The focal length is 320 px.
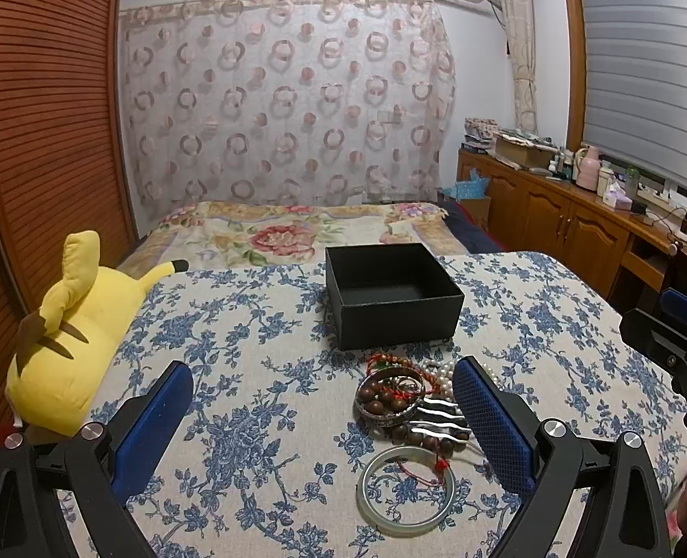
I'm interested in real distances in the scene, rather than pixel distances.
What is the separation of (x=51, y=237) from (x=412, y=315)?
0.933 metres

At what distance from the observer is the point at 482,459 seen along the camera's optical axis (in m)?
0.213

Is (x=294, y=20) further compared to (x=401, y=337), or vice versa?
(x=294, y=20)

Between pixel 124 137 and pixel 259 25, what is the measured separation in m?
1.194

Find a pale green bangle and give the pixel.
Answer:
(407, 490)

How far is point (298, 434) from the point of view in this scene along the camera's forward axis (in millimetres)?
236

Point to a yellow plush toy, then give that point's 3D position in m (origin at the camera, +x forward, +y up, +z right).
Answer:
(72, 334), at (0.418, -0.103, -0.478)

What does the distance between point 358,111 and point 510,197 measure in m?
1.135

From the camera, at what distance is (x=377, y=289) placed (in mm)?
420

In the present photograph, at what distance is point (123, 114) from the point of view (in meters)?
1.611

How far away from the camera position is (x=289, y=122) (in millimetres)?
1927

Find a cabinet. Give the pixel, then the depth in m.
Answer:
(576, 224), 1.247 m

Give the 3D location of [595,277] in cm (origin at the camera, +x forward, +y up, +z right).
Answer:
(114.8, -0.3, 115.8)

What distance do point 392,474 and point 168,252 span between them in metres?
1.052

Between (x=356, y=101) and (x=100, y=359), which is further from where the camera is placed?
(x=356, y=101)

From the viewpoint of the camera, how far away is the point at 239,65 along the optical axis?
5.472ft

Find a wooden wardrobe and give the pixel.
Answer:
(9,124)

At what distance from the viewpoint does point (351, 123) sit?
2.006 m

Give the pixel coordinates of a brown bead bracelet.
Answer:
(385,401)

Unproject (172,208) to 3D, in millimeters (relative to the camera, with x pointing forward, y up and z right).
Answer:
(2037, 498, -1212)

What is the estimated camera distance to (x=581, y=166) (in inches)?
52.95

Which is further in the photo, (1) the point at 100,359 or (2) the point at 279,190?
(2) the point at 279,190

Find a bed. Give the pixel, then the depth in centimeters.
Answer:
[303,229], 132.4 centimeters
